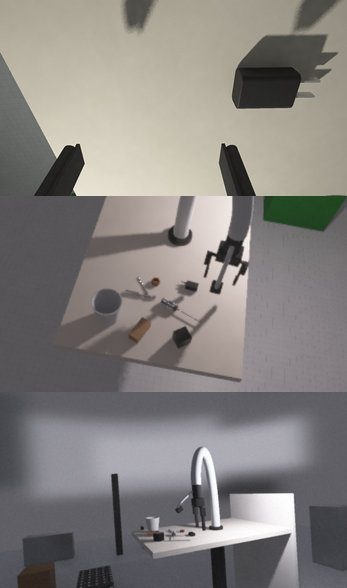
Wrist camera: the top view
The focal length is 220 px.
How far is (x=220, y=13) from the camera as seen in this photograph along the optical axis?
0.145 m

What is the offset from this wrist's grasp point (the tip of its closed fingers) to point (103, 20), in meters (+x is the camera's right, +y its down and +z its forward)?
(-0.033, -0.087, 0.006)

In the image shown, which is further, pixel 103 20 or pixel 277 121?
pixel 277 121

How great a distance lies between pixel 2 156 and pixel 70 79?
5.342ft

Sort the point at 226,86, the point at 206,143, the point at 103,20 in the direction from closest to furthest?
1. the point at 103,20
2. the point at 226,86
3. the point at 206,143

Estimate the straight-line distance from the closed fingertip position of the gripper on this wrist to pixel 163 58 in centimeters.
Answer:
6.8

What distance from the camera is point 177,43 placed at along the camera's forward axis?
15.5 cm

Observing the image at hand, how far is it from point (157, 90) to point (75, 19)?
0.076m

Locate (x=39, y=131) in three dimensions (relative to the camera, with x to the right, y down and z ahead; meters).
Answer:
(-0.786, 0.193, 1.290)

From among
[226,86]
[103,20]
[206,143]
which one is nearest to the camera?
[103,20]

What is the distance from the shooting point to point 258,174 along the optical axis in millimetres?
227

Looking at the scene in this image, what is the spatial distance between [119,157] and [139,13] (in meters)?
0.135

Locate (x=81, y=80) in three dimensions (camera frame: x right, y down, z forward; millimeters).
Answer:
(-71, -14, 169)

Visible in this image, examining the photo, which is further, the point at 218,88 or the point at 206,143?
the point at 206,143

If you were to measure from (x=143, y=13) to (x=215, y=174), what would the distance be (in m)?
0.169

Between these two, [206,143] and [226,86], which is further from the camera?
[206,143]

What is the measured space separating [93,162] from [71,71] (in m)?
0.098

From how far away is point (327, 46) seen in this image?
0.517 ft

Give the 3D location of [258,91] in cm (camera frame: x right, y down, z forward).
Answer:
(5.9, -0.5, 15.4)

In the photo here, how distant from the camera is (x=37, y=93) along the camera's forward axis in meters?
0.175

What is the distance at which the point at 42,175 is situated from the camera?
1.490m

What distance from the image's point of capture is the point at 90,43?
154 mm

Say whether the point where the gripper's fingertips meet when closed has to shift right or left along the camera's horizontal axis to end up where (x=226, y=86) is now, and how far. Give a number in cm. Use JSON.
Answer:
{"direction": "right", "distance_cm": 5.6}

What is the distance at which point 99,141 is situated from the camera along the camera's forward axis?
201mm

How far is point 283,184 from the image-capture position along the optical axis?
23.6 cm
